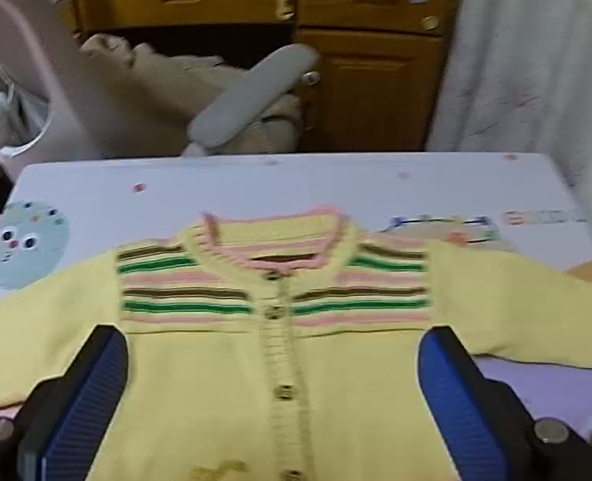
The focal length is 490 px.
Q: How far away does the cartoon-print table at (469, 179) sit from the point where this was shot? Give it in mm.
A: 536mm.
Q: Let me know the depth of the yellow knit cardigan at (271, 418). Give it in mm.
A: 350mm.
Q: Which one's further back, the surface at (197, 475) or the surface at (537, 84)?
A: The surface at (537, 84).
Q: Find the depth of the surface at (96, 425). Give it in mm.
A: 96mm.
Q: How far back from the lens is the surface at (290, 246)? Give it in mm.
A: 458mm.
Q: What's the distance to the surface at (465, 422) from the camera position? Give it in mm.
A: 93mm.
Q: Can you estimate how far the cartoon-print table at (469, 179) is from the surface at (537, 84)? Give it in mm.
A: 407mm.
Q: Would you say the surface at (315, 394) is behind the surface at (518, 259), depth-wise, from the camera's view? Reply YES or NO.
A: NO.
